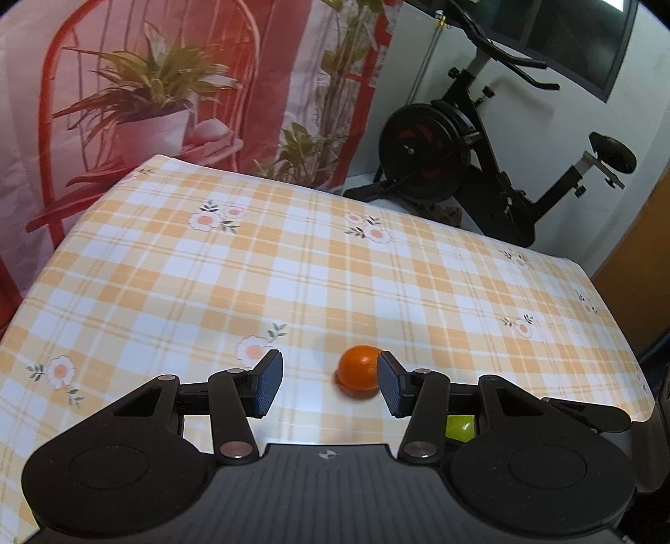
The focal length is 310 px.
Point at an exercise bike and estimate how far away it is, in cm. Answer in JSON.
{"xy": [429, 144], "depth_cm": 120.0}
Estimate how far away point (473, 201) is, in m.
1.187
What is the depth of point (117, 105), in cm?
32.5
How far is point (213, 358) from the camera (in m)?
0.225
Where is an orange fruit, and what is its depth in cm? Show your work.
Location: (356, 369)
Edges: (355, 389), (361, 345)
Apparent size = √((361 − 355)² + (389 − 345)²) = 44 px
Actual size ≈ 3.3 cm
Distance = focal length × actual size ÷ apparent size = 310 × 3.3 ÷ 44 = 23.2 cm
